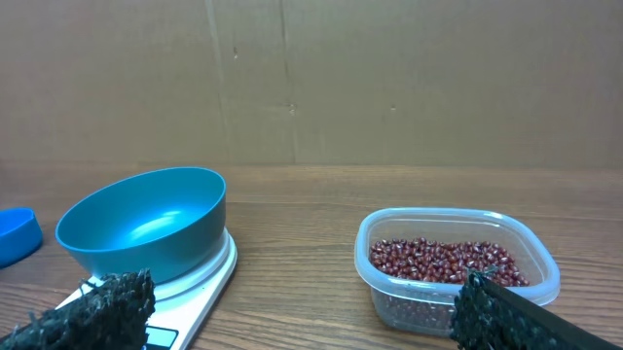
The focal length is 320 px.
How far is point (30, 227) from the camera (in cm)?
43.2
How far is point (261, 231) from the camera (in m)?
0.446
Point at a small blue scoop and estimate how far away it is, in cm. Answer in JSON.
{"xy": [20, 229], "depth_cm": 41.9}
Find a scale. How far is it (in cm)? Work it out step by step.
Location: (187, 296)
Opposite edges: (172, 281), (212, 306)
Apparent size = √((212 - 172)² + (306 - 281)²) = 47 px
Physical size ≈ 4.7 cm
Depth = focal length · physical size / apparent size = 320 · 4.7 / 47 = 32.0 cm
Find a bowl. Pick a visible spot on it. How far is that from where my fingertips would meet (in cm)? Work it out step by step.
Where the fingertips would meet: at (308, 289), depth ≈ 9.5 cm
Bowl: at (148, 224), depth ≈ 39.7 cm
Ahead = object depth - fingertip depth = 39.7 - 9.5 = 30.2 cm
Right of the fingertips ≈ -20.2 cm
Down from the fingertips ≈ 2.9 cm
Total distance = √(ahead² + right² + down²) = √(30.2² + (-20.2)² + 2.9²) = 36.4 cm
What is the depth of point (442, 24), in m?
0.499
